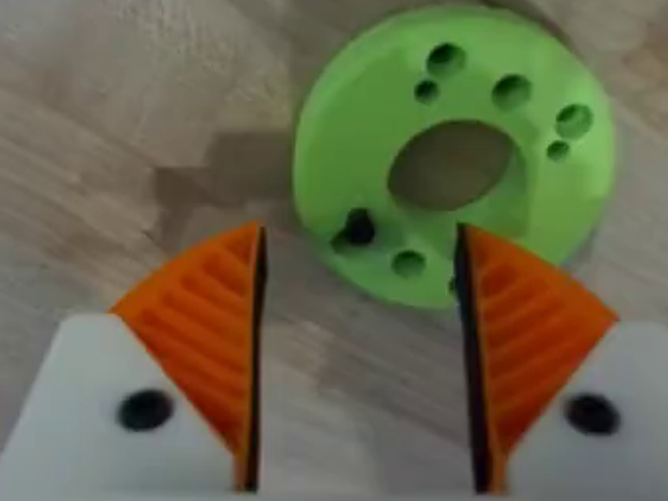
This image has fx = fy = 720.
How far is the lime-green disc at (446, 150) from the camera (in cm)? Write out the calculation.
Physical span ≈ 8.4 cm
Edges: (298, 209), (601, 90)
Apparent span = √((601 − 298)² + (209 − 90)²) = 326 px
Distance = focal length × physical span / apparent span = 720 × 8.4 / 326 = 18.6 cm
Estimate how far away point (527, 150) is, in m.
0.190
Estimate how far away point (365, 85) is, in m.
0.178
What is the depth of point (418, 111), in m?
0.183
